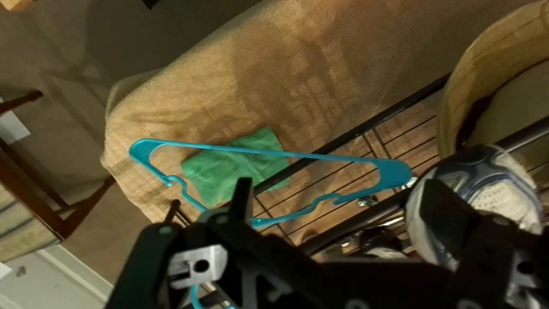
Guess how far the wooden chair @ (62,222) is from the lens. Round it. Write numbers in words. One hundred thirteen centimetres.
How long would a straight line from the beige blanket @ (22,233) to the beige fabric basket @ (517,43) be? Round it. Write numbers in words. One hundred forty-two centimetres.
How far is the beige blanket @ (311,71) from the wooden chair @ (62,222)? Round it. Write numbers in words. One hundred nine centimetres.
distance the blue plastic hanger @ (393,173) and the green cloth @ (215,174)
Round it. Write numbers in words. Thirty-three centimetres.
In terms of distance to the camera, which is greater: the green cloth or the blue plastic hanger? The green cloth.
